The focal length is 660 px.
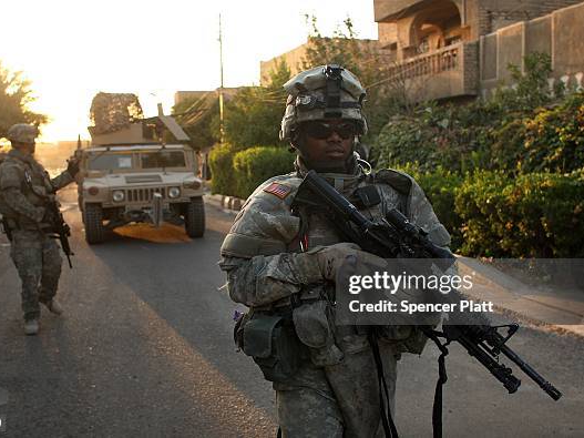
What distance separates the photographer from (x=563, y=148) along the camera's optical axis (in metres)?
8.72

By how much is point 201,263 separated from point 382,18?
50.5 ft

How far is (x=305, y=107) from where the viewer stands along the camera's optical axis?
2129 mm

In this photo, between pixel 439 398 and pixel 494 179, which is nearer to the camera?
pixel 439 398

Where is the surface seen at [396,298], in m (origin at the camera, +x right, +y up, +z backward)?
(0.31, -0.24, -1.96)

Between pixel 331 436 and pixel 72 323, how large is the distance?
164 inches

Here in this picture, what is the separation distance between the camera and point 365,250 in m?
1.98

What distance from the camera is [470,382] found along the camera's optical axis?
4.08 meters

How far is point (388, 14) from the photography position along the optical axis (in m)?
21.3

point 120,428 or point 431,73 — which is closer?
point 120,428

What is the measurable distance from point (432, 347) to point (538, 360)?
0.72 meters

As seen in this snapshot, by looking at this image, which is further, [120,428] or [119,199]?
[119,199]

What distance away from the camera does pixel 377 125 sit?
15025mm

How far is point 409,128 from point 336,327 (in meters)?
11.3

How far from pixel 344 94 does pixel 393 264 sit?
0.60m

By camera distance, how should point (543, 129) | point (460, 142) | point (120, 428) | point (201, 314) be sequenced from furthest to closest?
point (460, 142), point (543, 129), point (201, 314), point (120, 428)

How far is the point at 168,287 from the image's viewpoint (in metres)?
7.14

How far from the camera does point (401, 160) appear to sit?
39.9 feet

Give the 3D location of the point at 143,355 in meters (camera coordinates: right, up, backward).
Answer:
(-1.06, -0.97, -4.65)

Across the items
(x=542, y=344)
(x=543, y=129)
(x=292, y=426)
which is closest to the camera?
(x=292, y=426)

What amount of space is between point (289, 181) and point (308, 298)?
391 mm

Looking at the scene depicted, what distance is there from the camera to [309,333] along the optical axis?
1.92m

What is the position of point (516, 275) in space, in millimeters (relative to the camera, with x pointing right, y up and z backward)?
(2192, -551, -6470)
